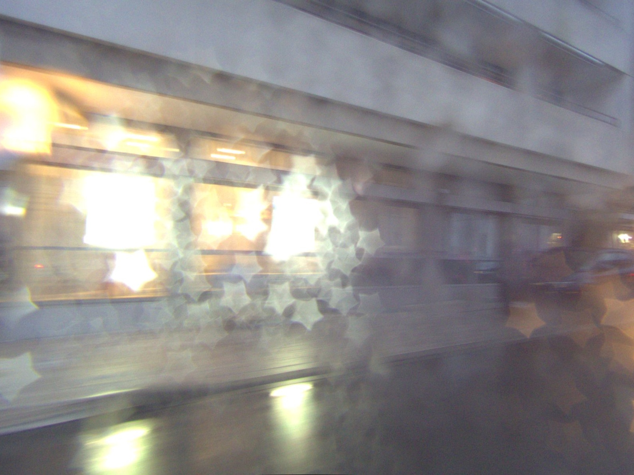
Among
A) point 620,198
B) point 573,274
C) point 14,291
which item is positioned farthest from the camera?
point 620,198

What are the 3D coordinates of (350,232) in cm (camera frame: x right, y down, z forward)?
(82, -12, 960)

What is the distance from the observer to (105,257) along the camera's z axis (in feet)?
22.8

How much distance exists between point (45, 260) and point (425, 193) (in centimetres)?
827

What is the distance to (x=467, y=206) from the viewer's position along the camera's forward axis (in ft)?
36.5

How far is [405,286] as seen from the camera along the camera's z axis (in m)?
10.1

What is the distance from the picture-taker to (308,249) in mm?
8668

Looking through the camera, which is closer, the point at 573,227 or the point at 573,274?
the point at 573,274

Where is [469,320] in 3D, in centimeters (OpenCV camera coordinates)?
(305, 160, 787)

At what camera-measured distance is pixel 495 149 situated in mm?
9336

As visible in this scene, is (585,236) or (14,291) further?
(585,236)

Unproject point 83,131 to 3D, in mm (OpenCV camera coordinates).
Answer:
(-4416, -1940, 7319)

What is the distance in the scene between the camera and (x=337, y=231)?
932cm

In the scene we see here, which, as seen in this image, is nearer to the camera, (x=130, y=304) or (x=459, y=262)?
(x=130, y=304)

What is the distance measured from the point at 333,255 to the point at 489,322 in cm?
348

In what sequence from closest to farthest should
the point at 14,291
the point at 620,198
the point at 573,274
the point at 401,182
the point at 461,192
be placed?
1. the point at 14,291
2. the point at 573,274
3. the point at 401,182
4. the point at 461,192
5. the point at 620,198

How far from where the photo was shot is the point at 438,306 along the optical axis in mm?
9521

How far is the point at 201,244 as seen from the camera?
768 cm

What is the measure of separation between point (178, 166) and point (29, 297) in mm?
3084

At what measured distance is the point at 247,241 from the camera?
27.2 ft

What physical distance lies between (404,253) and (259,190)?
4218 millimetres

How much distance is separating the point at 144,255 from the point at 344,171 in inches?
189

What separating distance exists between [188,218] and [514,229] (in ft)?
32.4
